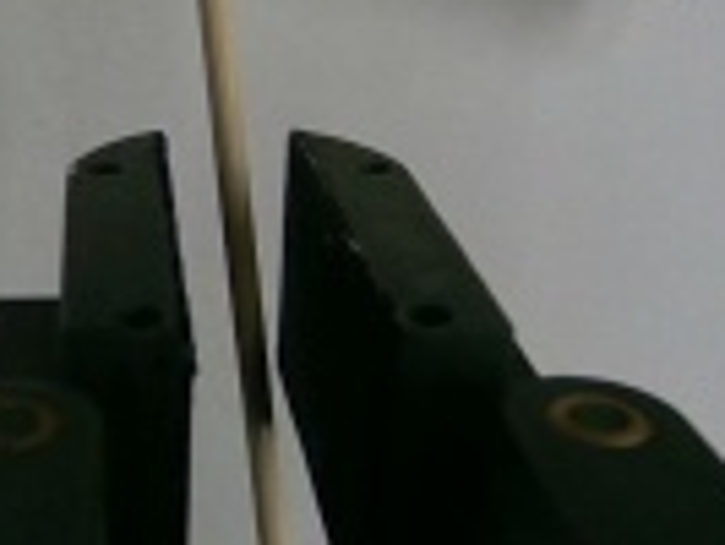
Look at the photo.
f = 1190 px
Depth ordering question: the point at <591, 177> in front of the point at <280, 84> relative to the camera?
No.
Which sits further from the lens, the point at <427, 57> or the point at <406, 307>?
point at <427, 57>
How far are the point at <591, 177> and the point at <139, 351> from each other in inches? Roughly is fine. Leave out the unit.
7
